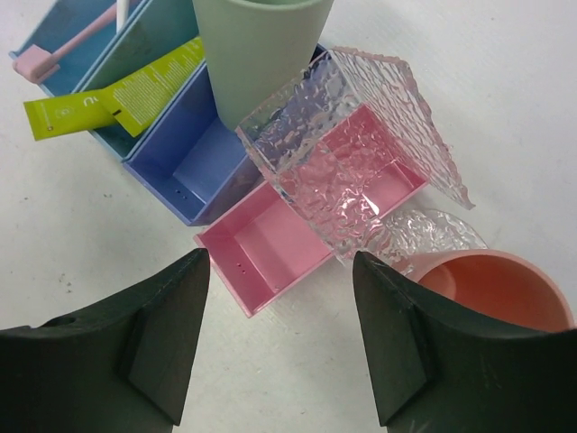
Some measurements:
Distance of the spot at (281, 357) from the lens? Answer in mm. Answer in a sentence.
I'd say 328 mm.
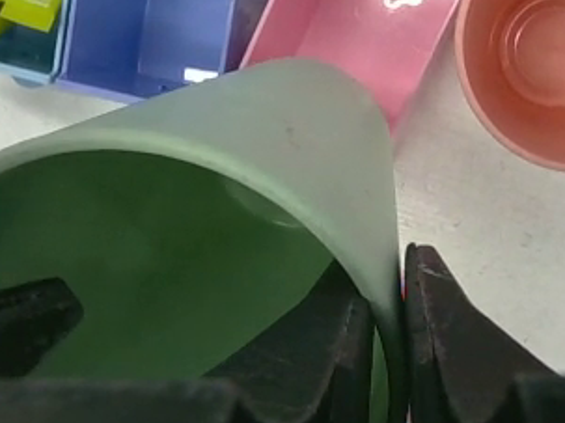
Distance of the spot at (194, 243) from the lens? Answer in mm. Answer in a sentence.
I'd say 204 mm.
